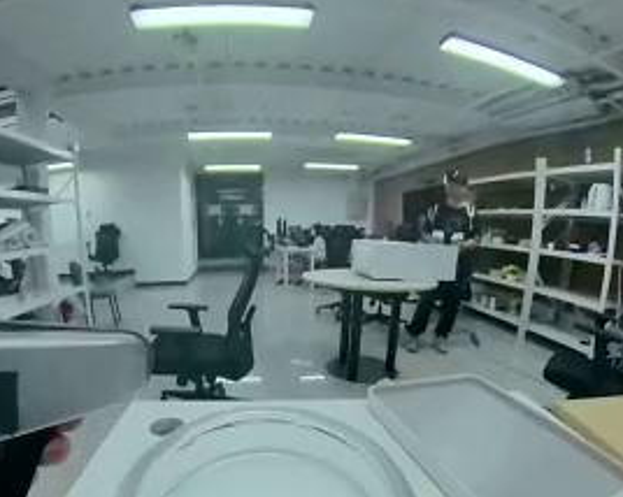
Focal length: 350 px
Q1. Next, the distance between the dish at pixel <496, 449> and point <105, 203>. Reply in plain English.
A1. Around 7.25 m, point to point.

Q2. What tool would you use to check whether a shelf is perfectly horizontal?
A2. A spirit level.

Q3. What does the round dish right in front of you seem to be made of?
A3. It seems to be made of clear glass or plastic.

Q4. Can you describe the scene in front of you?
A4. I'm in a bright indoor workspace with long ceiling lights and shelves along both sides. Close to me are a clear round dish and a pale rectangular tray on a white surface. Further back there is a black office chair, and a person in dark clothes stands by a round table with a white box on it.

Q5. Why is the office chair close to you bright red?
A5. It isn't red; it's black.

